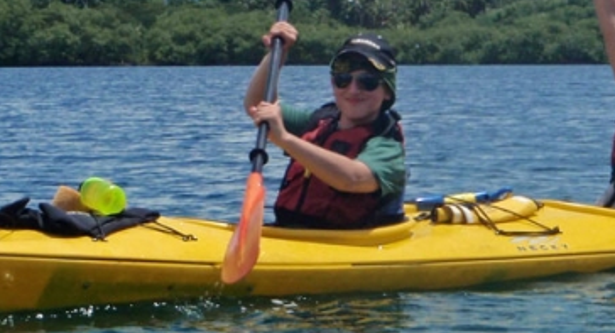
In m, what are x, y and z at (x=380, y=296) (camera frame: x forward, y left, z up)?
(7.36, -0.32, -0.57)

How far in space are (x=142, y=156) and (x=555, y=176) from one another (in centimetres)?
450

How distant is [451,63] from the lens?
67.1m

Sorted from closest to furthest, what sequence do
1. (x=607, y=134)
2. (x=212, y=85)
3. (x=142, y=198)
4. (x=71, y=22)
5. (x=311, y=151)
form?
(x=311, y=151)
(x=142, y=198)
(x=607, y=134)
(x=212, y=85)
(x=71, y=22)

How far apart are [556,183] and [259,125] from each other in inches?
277

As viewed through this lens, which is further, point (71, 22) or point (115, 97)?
point (71, 22)

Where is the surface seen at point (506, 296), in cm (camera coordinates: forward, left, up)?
(742, -87, -57)

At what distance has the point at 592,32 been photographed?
214 ft

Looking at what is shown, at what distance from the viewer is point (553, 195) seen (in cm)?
1258

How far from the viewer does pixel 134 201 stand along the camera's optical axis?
40.2ft

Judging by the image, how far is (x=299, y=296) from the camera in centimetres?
724

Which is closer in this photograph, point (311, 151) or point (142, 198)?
point (311, 151)

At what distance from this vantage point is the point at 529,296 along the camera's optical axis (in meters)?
7.40

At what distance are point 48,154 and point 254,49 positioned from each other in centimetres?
4484

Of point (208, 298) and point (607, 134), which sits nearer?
point (208, 298)

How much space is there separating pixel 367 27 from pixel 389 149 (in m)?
66.0

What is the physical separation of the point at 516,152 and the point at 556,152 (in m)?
0.42

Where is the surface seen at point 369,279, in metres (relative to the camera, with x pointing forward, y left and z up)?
(7.35, -0.27, -0.49)

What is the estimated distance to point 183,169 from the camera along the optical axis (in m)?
15.0

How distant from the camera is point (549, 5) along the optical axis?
72.4 m

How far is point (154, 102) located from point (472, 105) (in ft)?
19.2

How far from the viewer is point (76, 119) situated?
24886 mm

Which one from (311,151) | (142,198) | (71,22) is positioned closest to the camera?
(311,151)
